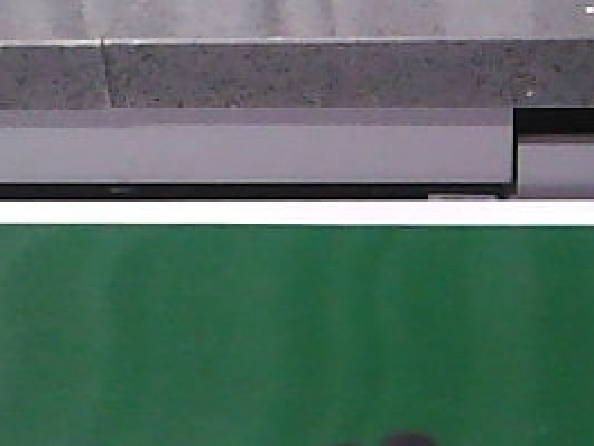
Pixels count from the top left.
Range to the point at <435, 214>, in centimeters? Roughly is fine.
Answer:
Close to 61 centimeters.
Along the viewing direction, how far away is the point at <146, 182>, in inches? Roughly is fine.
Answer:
I'd estimate 25 inches.
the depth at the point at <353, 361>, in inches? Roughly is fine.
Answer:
It's roughly 14 inches from the lens.
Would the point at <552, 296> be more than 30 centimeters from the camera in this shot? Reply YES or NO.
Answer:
YES.
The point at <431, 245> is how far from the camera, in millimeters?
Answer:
Maybe 414 millimeters.
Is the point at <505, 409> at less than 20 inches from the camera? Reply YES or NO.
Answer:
YES.
